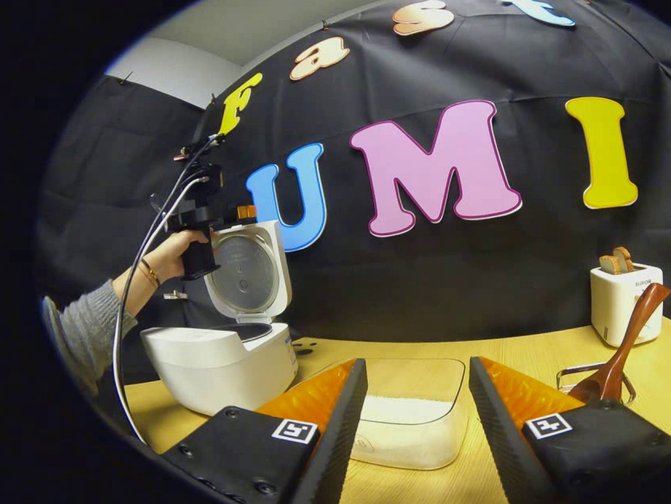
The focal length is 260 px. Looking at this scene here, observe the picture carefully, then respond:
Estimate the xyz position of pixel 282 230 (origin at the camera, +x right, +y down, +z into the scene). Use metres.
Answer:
(-0.155, -0.069, 0.733)

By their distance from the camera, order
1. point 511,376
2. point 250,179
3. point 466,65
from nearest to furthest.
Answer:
point 511,376
point 466,65
point 250,179

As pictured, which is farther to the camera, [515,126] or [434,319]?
[434,319]

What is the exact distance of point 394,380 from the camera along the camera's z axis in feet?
1.51

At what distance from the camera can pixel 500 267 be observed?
1.587 feet

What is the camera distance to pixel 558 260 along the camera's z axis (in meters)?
0.41

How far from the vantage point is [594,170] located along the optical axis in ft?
1.02

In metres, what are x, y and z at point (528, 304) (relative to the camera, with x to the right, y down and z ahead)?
(0.439, 0.147, 0.460)

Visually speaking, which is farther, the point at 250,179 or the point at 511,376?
the point at 250,179

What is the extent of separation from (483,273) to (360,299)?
334 mm

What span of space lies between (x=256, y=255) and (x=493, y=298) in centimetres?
54.7

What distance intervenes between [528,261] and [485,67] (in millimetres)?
581

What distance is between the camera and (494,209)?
464mm

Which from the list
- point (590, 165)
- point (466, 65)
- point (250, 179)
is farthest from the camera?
point (250, 179)

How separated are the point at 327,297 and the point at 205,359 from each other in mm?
476

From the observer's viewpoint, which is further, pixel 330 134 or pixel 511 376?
pixel 330 134

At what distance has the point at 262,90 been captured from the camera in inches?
30.70

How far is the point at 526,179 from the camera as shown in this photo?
16.28 inches

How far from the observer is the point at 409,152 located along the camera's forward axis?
1.771 ft

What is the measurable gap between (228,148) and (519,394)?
1.08m

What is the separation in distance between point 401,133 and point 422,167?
0.375 feet

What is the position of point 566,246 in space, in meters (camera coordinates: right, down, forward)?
(0.496, -0.014, 0.390)

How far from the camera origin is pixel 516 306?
47.7cm
